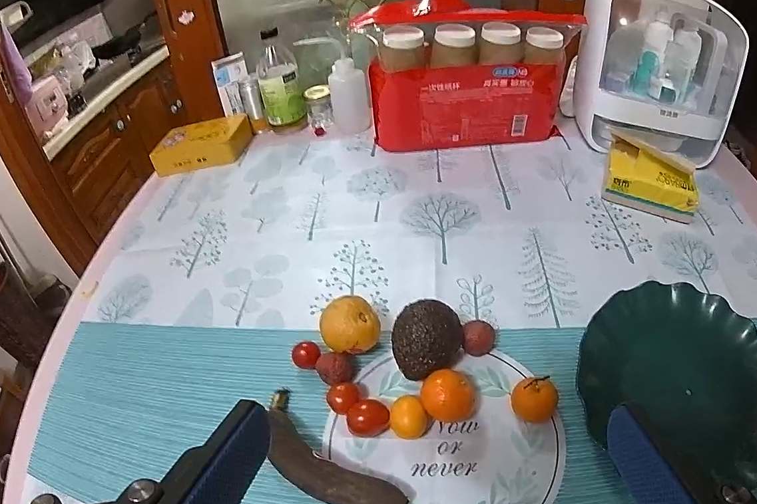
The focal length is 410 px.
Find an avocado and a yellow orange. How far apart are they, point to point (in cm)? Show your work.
Avocado: at (427, 338), depth ≈ 32.9 cm
Yellow orange: at (349, 324), depth ≈ 34.2 cm
Offset across the image ≈ 6.8 cm
Depth offset = 34.2 − 32.9 = 1.3 cm
Total distance = √(offset across the image² + depth offset²) = √(6.8² + 1.3²) = 6.9 cm
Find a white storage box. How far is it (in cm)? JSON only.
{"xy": [664, 64], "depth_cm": 48.8}
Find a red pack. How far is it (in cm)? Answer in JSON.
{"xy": [463, 105], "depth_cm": 52.9}
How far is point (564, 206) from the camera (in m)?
0.505
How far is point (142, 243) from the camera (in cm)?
48.8
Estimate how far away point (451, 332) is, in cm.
33.9
